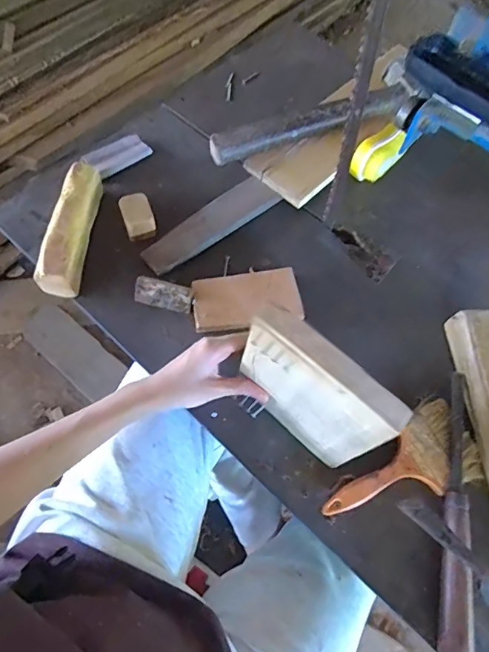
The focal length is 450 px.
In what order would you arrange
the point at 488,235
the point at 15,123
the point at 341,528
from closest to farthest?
the point at 341,528 → the point at 488,235 → the point at 15,123

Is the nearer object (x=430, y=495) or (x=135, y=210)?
(x=430, y=495)

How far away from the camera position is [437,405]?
0.524 meters

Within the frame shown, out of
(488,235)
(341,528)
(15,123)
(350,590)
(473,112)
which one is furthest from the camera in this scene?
(15,123)

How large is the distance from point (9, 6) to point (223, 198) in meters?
1.139

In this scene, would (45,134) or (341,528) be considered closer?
(341,528)

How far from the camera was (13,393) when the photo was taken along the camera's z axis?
4.231 feet

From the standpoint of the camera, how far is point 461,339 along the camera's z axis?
537mm

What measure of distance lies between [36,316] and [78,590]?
106.6 cm

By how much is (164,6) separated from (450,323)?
146.7cm

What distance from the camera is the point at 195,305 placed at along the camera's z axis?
0.549 meters

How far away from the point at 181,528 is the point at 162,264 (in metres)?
0.321

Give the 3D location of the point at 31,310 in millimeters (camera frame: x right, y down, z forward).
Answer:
(-630, -45, 1331)

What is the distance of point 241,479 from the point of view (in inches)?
25.63

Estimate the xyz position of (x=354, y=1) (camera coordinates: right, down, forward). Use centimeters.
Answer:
(47.4, -139.8, 193.6)

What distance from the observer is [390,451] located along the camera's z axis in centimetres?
51.1

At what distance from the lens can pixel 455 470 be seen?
19.24 inches

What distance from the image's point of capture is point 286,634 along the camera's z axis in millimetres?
469

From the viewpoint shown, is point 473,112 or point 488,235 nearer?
point 473,112

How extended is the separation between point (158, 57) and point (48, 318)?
942 mm

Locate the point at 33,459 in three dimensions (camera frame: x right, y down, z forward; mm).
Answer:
(-192, 122, 409)

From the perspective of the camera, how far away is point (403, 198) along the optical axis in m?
0.670

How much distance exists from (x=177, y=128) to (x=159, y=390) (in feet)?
1.467
